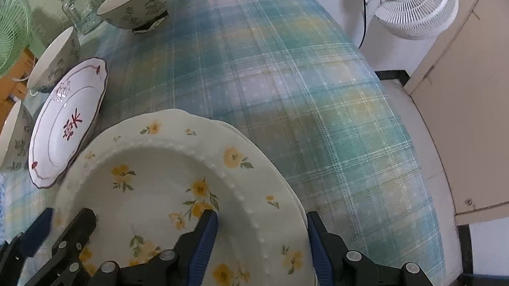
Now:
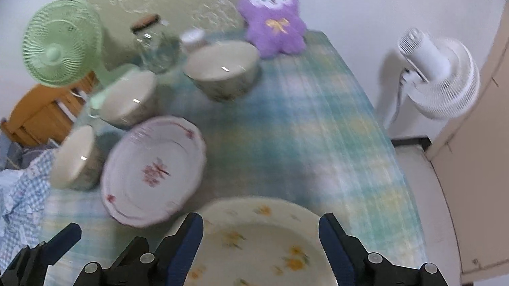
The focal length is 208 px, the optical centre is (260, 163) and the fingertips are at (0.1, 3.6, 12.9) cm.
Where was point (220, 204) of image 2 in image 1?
[107, 130]
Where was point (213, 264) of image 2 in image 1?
[107, 215]
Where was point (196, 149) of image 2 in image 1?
[101, 83]
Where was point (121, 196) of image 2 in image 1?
[45, 159]
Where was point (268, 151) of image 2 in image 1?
[185, 65]
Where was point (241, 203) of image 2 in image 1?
[128, 124]
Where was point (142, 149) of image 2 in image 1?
[62, 104]
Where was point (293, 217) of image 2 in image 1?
[189, 133]
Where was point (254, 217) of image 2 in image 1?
[139, 138]
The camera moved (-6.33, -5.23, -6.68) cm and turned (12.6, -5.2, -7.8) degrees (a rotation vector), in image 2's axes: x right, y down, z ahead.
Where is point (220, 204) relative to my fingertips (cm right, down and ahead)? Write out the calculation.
Match in image 1: (107, 130)
Lens distortion: too large to triangulate
Estimated depth ≈ 20.7 cm
Right of the camera ≈ -4.1 cm
Down from the camera ≈ 4.2 cm
Offset = (right, down, depth) - fingertips = (-4.1, 4.2, 20.7) - (0.1, 3.6, 12.9) = (-4.2, 0.6, 7.8) cm
Between the fingers? no
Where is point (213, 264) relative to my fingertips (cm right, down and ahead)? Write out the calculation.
Match in image 1: (107, 215)
Lens distortion: too large to triangulate
Estimated depth ≈ 19.4 cm
Right of the camera ≈ -4.9 cm
Down from the camera ≈ 10.6 cm
Offset = (right, down, depth) - fingertips = (-4.9, 10.6, 19.4) - (0.1, 3.6, 12.9) = (-5.0, 7.0, 6.5) cm
Between the fingers? no
